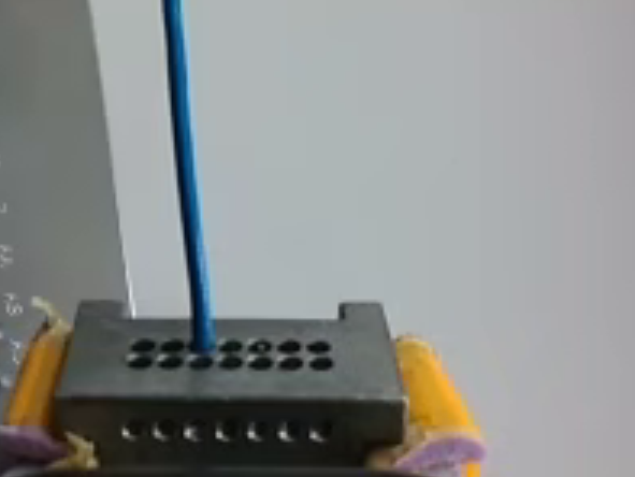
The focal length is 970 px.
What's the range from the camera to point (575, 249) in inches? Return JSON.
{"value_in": 20.4}
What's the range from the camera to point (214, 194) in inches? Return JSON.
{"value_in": 17.6}
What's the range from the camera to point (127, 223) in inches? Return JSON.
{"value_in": 16.9}
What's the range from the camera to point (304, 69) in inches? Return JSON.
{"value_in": 18.3}
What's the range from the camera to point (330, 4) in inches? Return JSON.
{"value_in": 18.4}
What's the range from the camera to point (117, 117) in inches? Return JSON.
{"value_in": 16.8}
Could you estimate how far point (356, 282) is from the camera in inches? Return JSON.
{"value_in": 18.7}
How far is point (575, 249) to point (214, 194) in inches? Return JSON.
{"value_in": 7.7}
